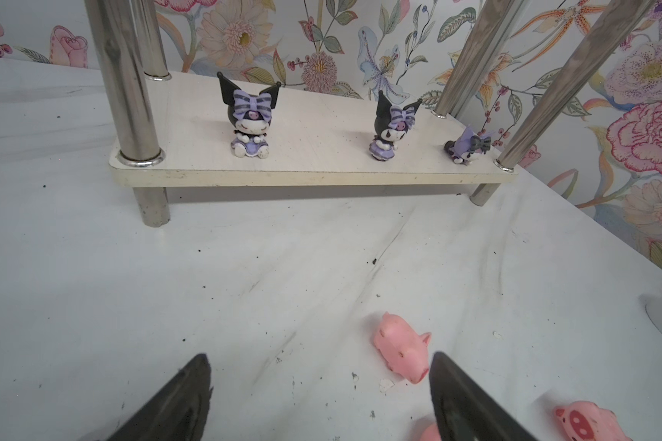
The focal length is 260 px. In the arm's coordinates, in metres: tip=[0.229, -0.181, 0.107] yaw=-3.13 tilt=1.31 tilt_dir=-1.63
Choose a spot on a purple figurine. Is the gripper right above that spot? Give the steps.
Purple figurine: at (249, 108)
Where the gripper would land: (277, 434)
Gap right in the picture ≈ -0.059 m
Gap up in the picture ≈ 0.174 m
Picture right, in the arm's axes = (cos(yaw), sin(yaw)) = (cos(-3.13), sin(-3.13)) = (-1.000, -0.012)
Picture up, in the arm's axes = (-sin(yaw), cos(yaw)) = (0.012, -1.000)
Move = gap right · picture right + gap up · picture up = -0.059 · (-1.000, -0.012) + 0.174 · (0.012, -1.000) = (0.061, -0.173) m
Goal = tip + move = (0.229, -0.181) + (0.061, -0.173) = (0.290, -0.354) m
Length of the move = √(0.061² + (-0.173)²) = 0.183 m
Lined up (within 0.02 m)? 0.183 ≥ 0.02, so no
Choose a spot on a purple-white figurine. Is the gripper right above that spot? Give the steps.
Purple-white figurine: at (471, 145)
Where the gripper would land: (277, 434)
Gap right in the picture ≈ 0.200 m
Gap up in the picture ≈ 0.266 m
Picture right, in the arm's axes = (cos(yaw), sin(yaw)) = (cos(-3.13), sin(-3.13)) = (-1.000, -0.012)
Picture up, in the arm's axes = (-sin(yaw), cos(yaw)) = (0.012, -1.000)
Move = gap right · picture right + gap up · picture up = 0.200 · (-1.000, -0.012) + 0.266 · (0.012, -1.000) = (-0.197, -0.268) m
Goal = tip + move = (0.229, -0.181) + (-0.197, -0.268) = (0.032, -0.449) m
Length of the move = √((-0.197)² + (-0.268)²) = 0.333 m
Lined up (within 0.02 m)? 0.333 ≥ 0.02, so no
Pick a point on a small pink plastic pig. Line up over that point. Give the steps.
Small pink plastic pig: at (402, 347)
Where the gripper would land: (277, 434)
Gap right in the picture ≈ 0.084 m
Gap up in the picture ≈ 0.047 m
Picture right, in the arm's axes = (cos(yaw), sin(yaw)) = (cos(-3.13), sin(-3.13)) = (-1.000, -0.012)
Picture up, in the arm's axes = (-sin(yaw), cos(yaw)) = (0.012, -1.000)
Move = gap right · picture right + gap up · picture up = 0.084 · (-1.000, -0.012) + 0.047 · (0.012, -1.000) = (-0.083, -0.048) m
Goal = tip + move = (0.229, -0.181) + (-0.083, -0.048) = (0.146, -0.229) m
Length of the move = √((-0.083)² + (-0.048)²) = 0.096 m
Lined up before the move (within 0.02 m)? 0.096 ≥ 0.02, so no
